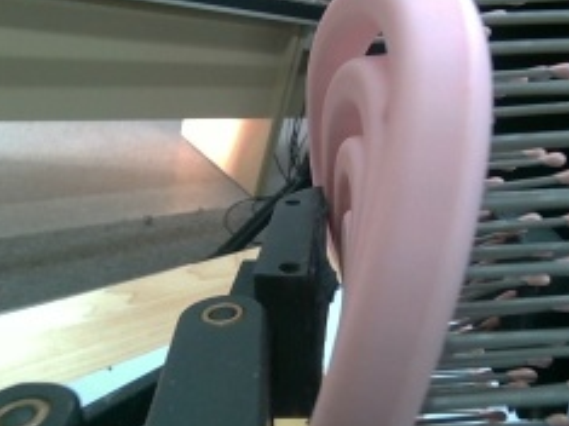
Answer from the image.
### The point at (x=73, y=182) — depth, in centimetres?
186.1

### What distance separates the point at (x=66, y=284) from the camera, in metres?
1.443

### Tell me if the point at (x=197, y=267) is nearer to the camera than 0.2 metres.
no

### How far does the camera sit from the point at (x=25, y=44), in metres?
1.343

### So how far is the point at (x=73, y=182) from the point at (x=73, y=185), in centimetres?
1.3

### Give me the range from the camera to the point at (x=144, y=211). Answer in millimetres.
1809

